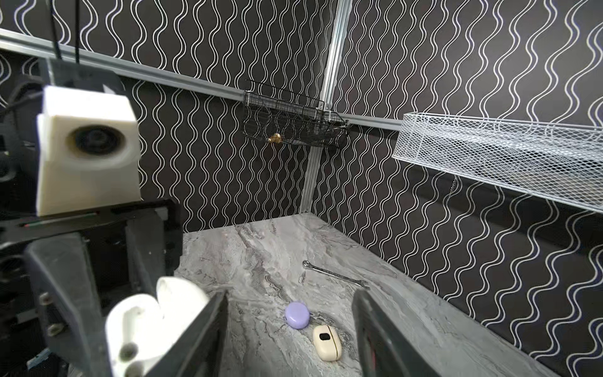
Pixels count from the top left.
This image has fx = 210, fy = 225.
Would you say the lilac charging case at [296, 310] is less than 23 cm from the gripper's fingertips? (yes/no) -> No
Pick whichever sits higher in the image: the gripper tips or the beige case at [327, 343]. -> The gripper tips
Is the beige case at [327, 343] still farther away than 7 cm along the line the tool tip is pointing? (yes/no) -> Yes
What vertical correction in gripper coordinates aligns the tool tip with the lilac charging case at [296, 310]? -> Down by 30.4 cm
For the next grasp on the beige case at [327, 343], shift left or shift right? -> right
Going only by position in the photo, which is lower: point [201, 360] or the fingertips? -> Point [201, 360]
